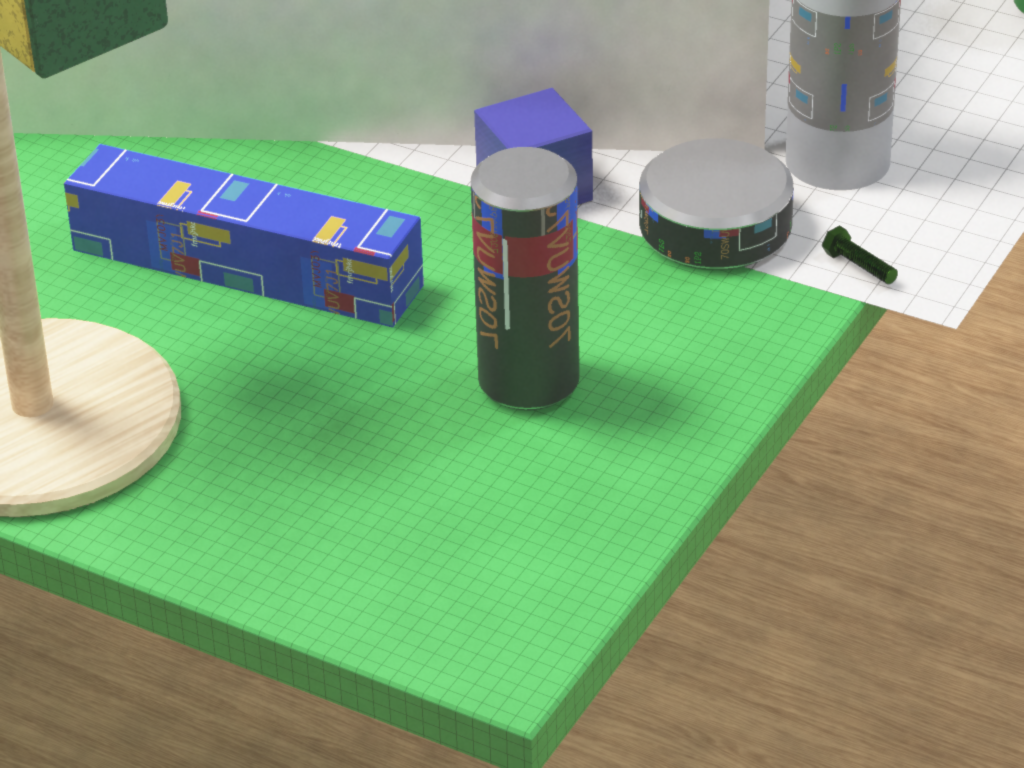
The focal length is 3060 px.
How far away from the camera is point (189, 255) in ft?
5.47

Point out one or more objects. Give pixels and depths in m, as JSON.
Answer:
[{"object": "bolt", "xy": [857, 254], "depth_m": 1.664}]

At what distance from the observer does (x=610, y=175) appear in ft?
5.73

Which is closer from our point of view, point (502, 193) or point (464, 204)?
point (502, 193)

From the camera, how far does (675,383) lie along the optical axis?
159.8 cm

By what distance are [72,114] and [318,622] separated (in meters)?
0.45

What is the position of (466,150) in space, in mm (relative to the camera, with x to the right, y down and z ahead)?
(-26, -135, 1770)

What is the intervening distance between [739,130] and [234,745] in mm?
1113

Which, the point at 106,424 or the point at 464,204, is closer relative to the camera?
the point at 106,424

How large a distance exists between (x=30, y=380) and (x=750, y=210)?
1.309 ft

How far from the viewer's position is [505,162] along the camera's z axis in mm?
1524

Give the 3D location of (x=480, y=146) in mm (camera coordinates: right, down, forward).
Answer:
(-18, -134, 1724)

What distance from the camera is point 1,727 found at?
271.6 centimetres

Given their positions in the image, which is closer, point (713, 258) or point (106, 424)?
point (106, 424)

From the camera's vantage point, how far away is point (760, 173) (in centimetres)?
168.4

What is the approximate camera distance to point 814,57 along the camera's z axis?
1.68 m

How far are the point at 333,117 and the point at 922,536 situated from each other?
1.25 meters

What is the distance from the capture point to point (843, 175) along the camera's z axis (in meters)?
1.72
